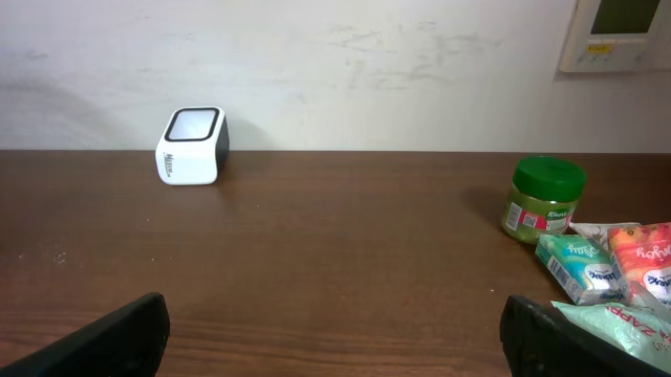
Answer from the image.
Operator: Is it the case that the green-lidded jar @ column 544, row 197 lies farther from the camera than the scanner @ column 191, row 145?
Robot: no
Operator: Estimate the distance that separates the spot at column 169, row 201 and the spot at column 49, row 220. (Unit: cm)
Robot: Approximately 14.8cm.
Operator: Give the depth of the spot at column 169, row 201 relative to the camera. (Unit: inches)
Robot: The depth is 19.0in.
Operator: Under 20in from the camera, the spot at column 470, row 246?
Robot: yes
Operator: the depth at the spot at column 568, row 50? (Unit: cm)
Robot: It's roughly 52.0cm from the lens.
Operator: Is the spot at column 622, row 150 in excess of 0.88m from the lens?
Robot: no
